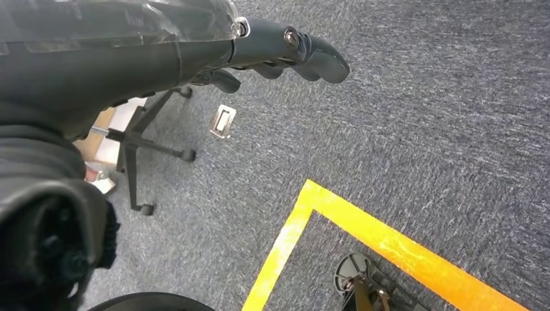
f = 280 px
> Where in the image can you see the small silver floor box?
(223, 120)
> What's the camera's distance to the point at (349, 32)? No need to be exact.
0.64 m
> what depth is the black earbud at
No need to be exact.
This image doesn't seem to have a black earbud in it.
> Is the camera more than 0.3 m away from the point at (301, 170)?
Yes
